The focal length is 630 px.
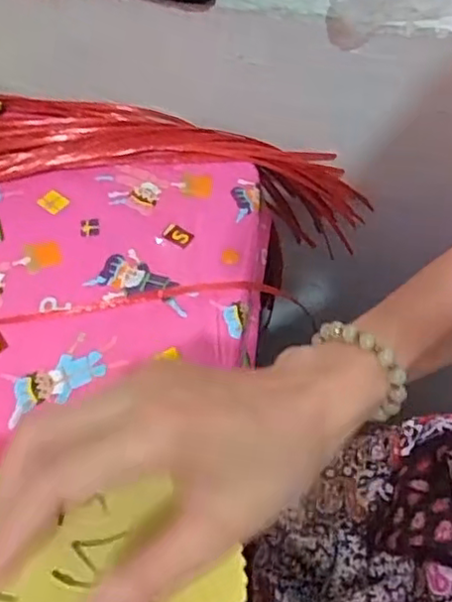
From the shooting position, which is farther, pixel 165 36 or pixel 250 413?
pixel 165 36

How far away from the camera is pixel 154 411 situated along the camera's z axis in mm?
247

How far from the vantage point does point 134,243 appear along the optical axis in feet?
1.662

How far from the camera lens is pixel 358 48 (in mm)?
465

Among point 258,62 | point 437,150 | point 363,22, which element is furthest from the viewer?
point 437,150

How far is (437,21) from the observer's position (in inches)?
17.45

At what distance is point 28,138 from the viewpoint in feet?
1.770

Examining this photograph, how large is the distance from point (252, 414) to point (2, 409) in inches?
9.50

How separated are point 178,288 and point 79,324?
0.073 m

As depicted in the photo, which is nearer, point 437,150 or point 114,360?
point 114,360

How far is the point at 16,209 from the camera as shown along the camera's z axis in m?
0.521

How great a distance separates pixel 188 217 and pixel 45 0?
201mm

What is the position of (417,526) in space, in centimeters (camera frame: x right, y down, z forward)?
(13.0, 14.8, 44.1)

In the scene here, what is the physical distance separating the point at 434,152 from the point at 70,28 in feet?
1.087

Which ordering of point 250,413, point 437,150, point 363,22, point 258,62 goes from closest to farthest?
point 250,413 < point 363,22 < point 258,62 < point 437,150

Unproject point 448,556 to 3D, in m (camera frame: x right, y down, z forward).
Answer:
(0.141, 0.157, 0.412)

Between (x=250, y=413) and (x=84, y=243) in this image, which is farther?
(x=84, y=243)

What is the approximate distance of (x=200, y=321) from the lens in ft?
1.557

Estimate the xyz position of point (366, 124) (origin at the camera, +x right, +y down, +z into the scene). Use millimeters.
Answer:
(125, -157, 534)

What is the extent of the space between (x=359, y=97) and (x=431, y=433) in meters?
0.283

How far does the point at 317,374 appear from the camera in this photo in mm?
298

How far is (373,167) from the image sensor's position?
579 millimetres

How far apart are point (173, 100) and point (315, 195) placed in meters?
0.161
